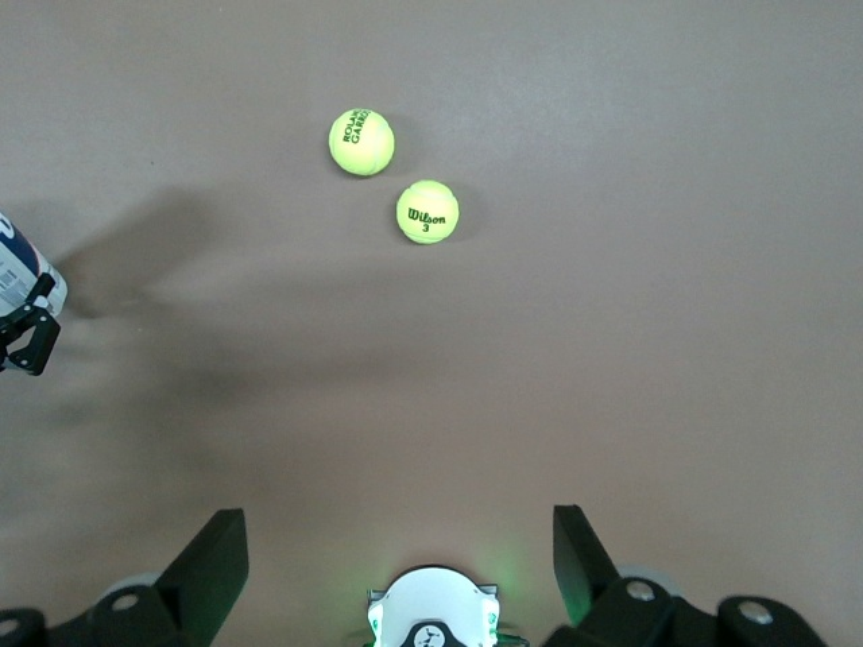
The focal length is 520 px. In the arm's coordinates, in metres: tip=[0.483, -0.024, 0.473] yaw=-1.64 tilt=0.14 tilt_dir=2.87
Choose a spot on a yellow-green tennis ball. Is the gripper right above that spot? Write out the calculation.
Yellow-green tennis ball: at (360, 134)
Where the gripper would land: (432, 274)
Gap right in the picture ≈ -0.070 m
Gap up in the picture ≈ 0.153 m
Picture right, in the arm's axes = (cos(yaw), sin(yaw)) = (cos(-1.64), sin(-1.64)) = (-0.069, -0.998)
Picture up, in the arm's axes = (-sin(yaw), cos(yaw)) = (0.998, -0.069)
Move = gap right × picture right + gap up × picture up = -0.070 × (-0.069, -0.998) + 0.153 × (0.998, -0.069) = (0.158, 0.059) m
Target = tip + move = (0.483, -0.024) + (0.158, 0.059) = (0.641, 0.035) m
Length of the move = √(0.158² + 0.059²) = 0.169 m
Lined up (within 0.02 m)? 0.169 ≥ 0.02, so no
